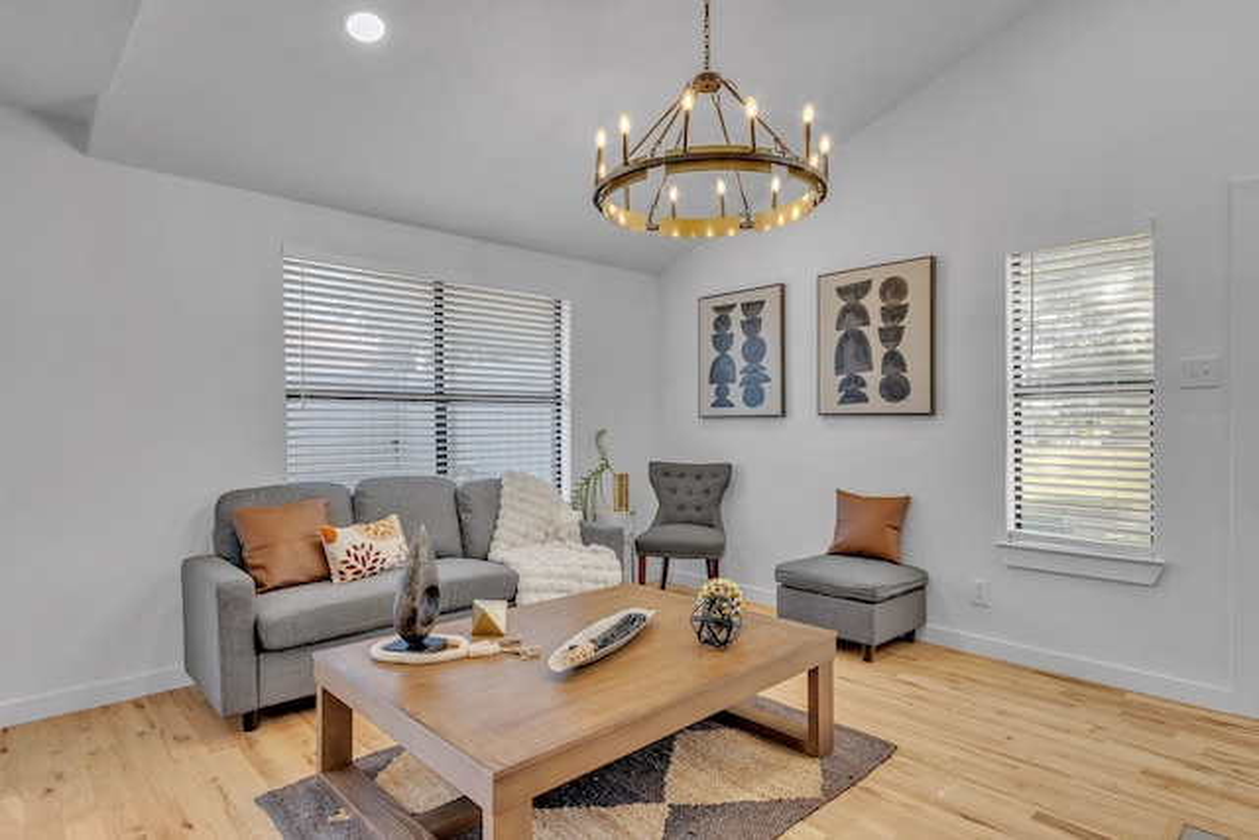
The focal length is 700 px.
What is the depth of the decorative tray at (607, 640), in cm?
233.2
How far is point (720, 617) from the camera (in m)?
2.41
